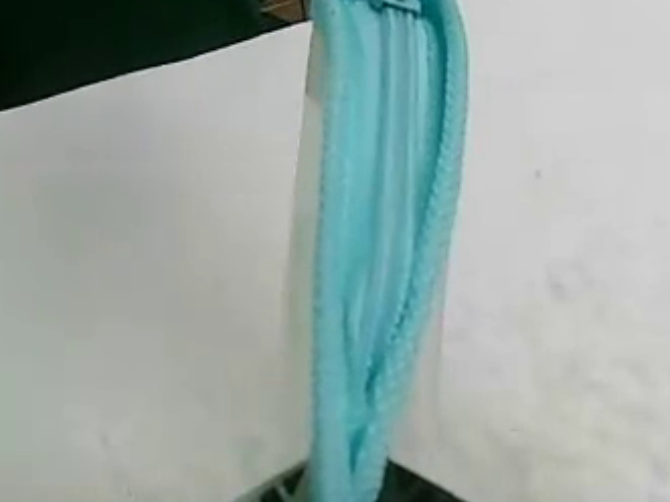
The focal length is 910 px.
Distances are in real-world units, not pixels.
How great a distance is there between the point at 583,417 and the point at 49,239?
27.8 centimetres

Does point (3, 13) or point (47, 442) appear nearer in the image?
point (47, 442)

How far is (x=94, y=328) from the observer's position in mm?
435

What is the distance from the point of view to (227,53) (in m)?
0.559

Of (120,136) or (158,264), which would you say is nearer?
(158,264)

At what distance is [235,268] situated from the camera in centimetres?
45.1

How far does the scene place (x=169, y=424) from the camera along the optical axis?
0.398m

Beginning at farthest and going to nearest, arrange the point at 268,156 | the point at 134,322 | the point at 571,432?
the point at 268,156 → the point at 134,322 → the point at 571,432

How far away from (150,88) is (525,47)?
0.727 feet

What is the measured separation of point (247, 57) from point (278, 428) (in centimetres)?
25.2

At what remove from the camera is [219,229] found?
0.469 metres

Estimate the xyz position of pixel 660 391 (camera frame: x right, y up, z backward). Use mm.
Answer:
(142, -61, -389)

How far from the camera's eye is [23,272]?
18.20 inches

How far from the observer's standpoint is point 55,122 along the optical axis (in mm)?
532

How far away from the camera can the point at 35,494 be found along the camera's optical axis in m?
0.381

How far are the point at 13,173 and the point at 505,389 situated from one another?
29.1 cm

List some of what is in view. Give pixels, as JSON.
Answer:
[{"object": "pouch", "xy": [379, 209]}]

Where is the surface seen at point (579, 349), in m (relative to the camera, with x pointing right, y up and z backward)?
(0.111, -0.044, -0.408)
